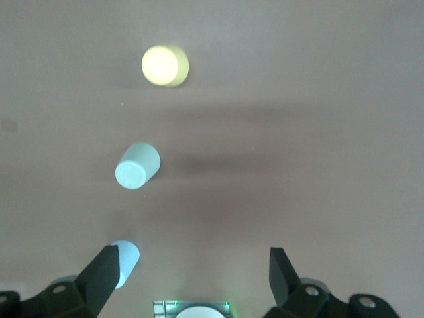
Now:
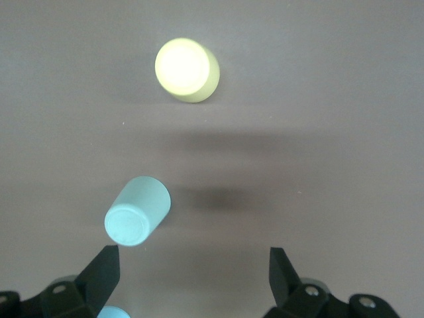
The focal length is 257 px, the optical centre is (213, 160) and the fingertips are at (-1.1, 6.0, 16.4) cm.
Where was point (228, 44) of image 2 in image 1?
[193, 44]
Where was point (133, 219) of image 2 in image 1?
[135, 171]
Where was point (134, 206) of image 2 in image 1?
[135, 162]
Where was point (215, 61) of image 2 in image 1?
[185, 57]
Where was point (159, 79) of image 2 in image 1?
[145, 73]
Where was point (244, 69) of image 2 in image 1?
[207, 61]
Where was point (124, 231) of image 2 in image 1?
[129, 179]
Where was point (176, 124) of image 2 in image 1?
[160, 103]
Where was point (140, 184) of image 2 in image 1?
[138, 148]
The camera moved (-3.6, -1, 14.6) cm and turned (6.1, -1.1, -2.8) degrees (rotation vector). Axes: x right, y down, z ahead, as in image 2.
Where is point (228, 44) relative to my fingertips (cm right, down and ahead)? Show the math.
Same point in image 1: (193, 44)
Lens distortion: small
Corrected for the turn = (193, 44) rotated by (-6.1, 1.1, 2.8) degrees = (203, 75)
Parallax in y = 75 − 44 = 31 px
Pixels from centre = 75 − 160 = -85 px
Depth = (focal length × move down − pixels from centre × move ahead) ÷ parallax = (257 × (-1) − (-85) × 14.6) ÷ 31 = (-257 − (-1241)) ÷ 31 = 984 ÷ 31 = 31.7 cm
Right of the camera = (x − centre x) × depth ÷ focal length = (228 − 213) × 31.7 ÷ 257 = 1.9 cm
Down from the camera = (y − centre y) × depth ÷ focal length = (44 − 160) × 31.7 ÷ 257 = -14.3 cm
From the fingertips = (right, down, depth) − fingertips = (1.9, -14.3, 31.7) − (-1.1, 6.0, 16.4) = (3.0, -20.3, 15.3) cm
Between the fingers? no
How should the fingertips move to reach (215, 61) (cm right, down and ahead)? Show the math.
Same point in image 1: (185, 57)
Lens distortion: small
Corrected for the turn = (185, 57) rotated by (-6.1, 1.1, 2.8) degrees = (195, 87)
Parallax in y = 87 − 61 = 26 px
Pixels from centre = 87 − 160 = -73 px
Depth = (focal length × move down − pixels from centre × move ahead) ÷ parallax = (257 × (-1) − (-73) × 14.6) ÷ 26 = (-257 − (-1065.8)) ÷ 26 = 808.8 ÷ 26 = 31.1 cm
Right of the camera = (x − centre x) × depth ÷ focal length = (215 − 213) × 31.1 ÷ 257 = 0.2 cm
Down from the camera = (y − centre y) × depth ÷ focal length = (61 − 160) × 31.1 ÷ 257 = -12.0 cm
From the fingertips = (right, down, depth) − fingertips = (0.2, -12.0, 31.1) − (-1.1, 6.0, 16.4) = (1.3, -18.0, 14.7) cm
Between the fingers? no
